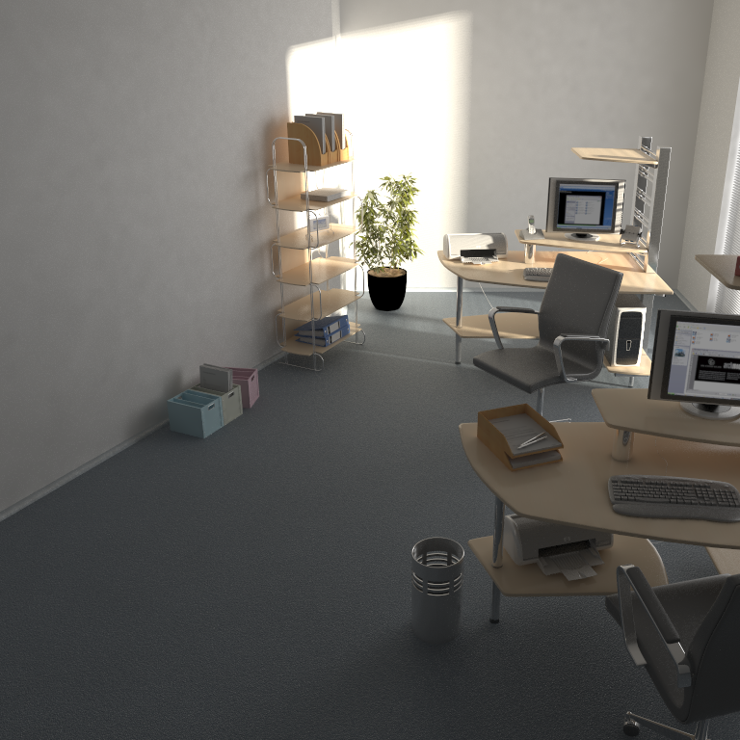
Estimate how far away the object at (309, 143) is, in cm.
560.0
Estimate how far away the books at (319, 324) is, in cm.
614.4
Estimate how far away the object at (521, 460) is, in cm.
341.3
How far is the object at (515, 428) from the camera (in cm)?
339.1
